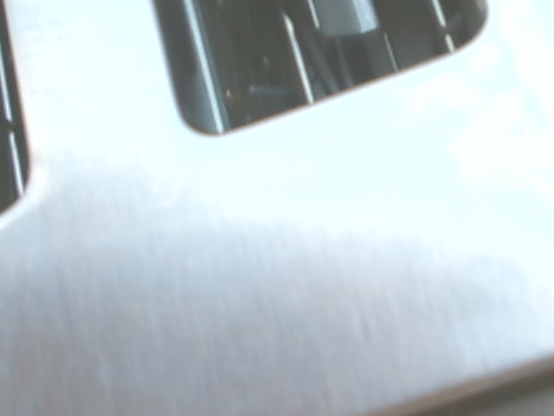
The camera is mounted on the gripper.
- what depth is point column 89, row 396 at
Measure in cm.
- Around 11.1 cm
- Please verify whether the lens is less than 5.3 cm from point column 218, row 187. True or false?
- False
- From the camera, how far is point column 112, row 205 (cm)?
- Around 11.7 cm
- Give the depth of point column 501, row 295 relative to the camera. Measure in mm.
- Around 101 mm
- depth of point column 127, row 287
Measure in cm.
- Around 11.4 cm
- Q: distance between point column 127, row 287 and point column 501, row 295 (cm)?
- Around 4.1 cm
